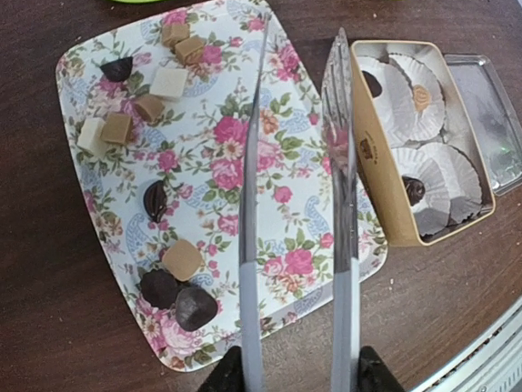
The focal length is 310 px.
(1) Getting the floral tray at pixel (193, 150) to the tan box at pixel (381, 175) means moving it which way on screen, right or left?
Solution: right
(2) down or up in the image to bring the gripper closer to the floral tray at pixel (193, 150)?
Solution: up
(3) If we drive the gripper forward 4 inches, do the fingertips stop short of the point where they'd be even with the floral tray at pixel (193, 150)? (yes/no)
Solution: yes
